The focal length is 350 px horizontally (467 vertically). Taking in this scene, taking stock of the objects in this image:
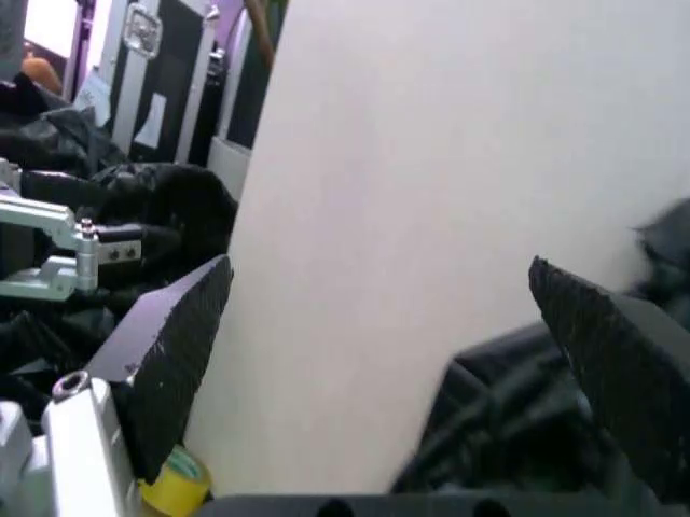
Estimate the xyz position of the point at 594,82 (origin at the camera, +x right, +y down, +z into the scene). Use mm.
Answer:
(244, -128, 332)

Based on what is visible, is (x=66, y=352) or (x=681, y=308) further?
(x=66, y=352)

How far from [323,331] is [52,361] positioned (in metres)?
0.46

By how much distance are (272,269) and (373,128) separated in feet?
0.80

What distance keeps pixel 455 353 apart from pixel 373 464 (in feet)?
0.50

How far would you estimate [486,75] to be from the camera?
397 millimetres

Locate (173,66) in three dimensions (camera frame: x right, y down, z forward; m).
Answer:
(-0.491, -0.426, 1.016)

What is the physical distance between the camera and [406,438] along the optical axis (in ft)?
1.38

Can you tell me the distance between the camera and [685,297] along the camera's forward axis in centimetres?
24.7

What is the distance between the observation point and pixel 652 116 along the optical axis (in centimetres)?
30.4

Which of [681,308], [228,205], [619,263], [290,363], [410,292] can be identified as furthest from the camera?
[228,205]

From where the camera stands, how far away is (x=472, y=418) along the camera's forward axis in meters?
0.35

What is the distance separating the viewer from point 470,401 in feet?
1.16

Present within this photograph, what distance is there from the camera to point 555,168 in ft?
1.14

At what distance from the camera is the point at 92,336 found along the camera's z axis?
57.9 cm

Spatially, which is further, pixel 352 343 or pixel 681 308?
pixel 352 343

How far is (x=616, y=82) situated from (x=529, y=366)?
0.21 meters

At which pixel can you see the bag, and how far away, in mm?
(518, 421), 323 mm
